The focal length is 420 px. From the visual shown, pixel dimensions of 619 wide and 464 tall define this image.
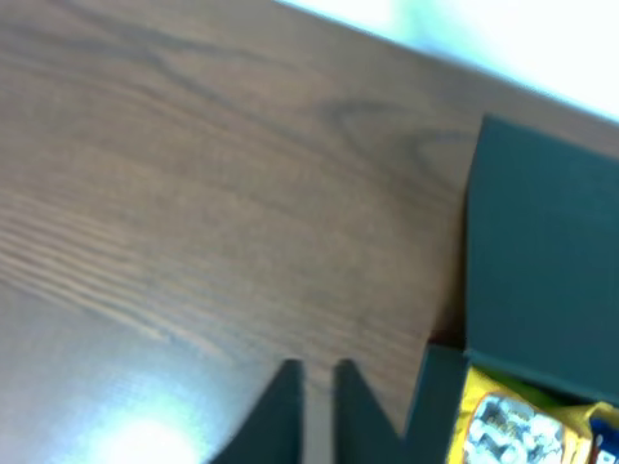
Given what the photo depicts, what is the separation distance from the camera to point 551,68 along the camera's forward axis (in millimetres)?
413

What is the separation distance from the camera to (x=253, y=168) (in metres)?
0.400

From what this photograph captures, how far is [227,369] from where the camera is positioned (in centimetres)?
36.6

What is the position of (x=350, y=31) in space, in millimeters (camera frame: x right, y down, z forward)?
(42, -209, 435)

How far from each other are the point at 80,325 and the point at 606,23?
0.524 m

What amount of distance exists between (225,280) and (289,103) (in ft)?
0.601

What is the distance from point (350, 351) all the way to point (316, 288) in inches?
2.53

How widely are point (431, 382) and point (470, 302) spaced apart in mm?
80

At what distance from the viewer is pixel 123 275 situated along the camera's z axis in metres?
0.374

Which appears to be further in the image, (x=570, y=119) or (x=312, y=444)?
(x=570, y=119)

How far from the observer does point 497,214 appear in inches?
15.45

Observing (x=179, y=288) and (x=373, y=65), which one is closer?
(x=179, y=288)

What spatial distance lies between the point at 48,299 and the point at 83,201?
9.1cm

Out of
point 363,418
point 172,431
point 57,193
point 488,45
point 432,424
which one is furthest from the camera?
point 488,45

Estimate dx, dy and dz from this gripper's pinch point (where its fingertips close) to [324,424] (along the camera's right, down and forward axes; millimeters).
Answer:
(13, 135, 269)

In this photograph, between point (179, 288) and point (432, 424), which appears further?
point (179, 288)

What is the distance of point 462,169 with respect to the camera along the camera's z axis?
1.366 ft

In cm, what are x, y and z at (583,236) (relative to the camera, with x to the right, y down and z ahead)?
(26.5, 0.4, 39.9)

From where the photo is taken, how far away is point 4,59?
15.78 inches

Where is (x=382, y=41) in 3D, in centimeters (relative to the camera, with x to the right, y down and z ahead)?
(7.6, -19.9, 43.5)

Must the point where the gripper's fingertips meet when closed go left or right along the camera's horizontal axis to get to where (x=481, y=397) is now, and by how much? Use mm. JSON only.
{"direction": "right", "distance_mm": 137}

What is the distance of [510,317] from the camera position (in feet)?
1.072

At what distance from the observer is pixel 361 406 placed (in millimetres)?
70

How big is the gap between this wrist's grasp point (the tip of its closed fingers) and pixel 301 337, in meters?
0.287

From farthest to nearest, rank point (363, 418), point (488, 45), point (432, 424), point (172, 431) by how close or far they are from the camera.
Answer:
point (488, 45)
point (172, 431)
point (432, 424)
point (363, 418)

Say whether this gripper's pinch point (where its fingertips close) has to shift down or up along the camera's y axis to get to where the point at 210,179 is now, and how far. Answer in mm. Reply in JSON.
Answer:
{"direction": "up", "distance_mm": 83}

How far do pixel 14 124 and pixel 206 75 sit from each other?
18.3cm
